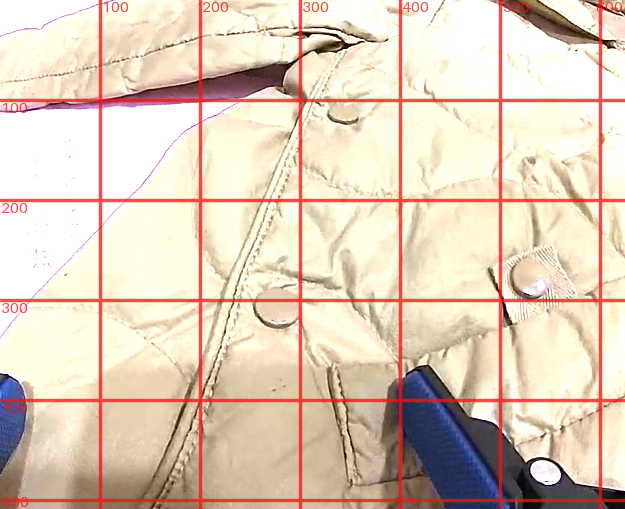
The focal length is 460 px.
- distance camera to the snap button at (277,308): 4.8 inches.
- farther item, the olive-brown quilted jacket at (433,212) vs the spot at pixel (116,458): The olive-brown quilted jacket at (433,212).
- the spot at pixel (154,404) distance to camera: 4.1 inches.
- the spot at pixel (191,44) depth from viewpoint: 9.0 inches.
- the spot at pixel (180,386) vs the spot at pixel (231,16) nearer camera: The spot at pixel (180,386).
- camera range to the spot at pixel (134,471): 3.7 inches.
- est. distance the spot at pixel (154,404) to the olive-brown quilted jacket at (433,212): 3.9 inches.
